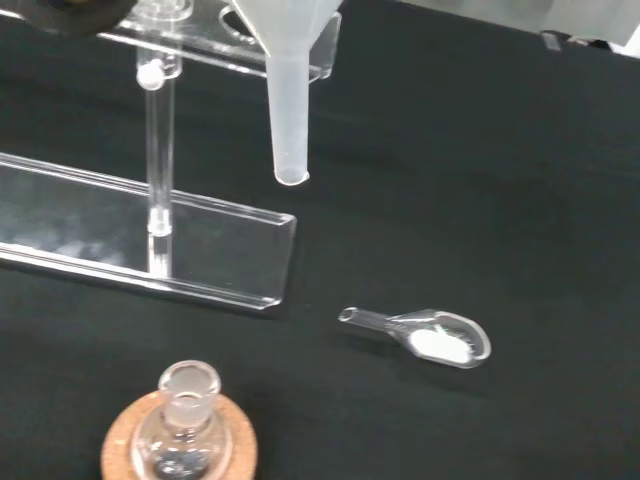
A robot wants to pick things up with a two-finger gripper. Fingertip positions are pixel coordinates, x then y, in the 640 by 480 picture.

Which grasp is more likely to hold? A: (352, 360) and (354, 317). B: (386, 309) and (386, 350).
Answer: B

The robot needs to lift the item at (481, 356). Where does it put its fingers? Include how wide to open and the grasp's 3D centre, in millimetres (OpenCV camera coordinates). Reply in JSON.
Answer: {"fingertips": [[398, 305], [400, 361]], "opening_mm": 50, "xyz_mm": [55, 65, 436]}

